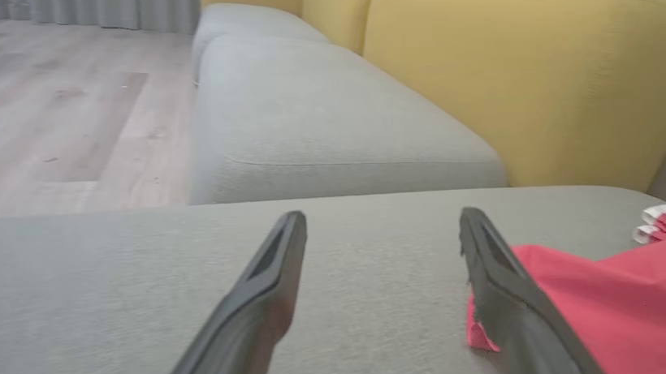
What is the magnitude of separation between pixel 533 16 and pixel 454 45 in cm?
27.0

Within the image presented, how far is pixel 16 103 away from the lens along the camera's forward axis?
1624 millimetres

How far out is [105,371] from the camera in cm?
23.2

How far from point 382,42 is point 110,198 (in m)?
0.999

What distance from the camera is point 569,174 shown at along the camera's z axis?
0.702 metres

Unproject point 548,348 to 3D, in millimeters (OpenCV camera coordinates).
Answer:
(36, 27, 62)

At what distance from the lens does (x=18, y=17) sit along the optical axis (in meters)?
3.127

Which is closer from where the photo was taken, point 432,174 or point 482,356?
point 482,356

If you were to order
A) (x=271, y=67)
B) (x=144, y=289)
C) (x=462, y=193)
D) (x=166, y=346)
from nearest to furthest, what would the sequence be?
(x=166, y=346) → (x=144, y=289) → (x=462, y=193) → (x=271, y=67)

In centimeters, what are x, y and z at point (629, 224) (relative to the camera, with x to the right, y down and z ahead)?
(37.3, 4.7, 45.6)

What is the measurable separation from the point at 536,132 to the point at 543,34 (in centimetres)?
18.8

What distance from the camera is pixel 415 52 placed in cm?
120.0

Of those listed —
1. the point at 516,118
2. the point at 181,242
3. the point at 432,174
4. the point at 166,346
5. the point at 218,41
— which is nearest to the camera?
the point at 166,346

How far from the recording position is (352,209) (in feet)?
1.402

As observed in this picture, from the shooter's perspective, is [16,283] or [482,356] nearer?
[482,356]

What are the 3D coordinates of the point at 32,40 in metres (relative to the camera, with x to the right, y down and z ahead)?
(-1.817, -0.890, 2.565)

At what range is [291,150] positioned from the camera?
2.104ft

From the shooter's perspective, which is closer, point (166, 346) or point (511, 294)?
point (511, 294)

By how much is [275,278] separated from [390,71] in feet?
4.529

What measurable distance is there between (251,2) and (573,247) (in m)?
2.689

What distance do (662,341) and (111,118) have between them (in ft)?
5.774

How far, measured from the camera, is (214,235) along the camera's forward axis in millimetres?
363

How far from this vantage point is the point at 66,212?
3.358 ft
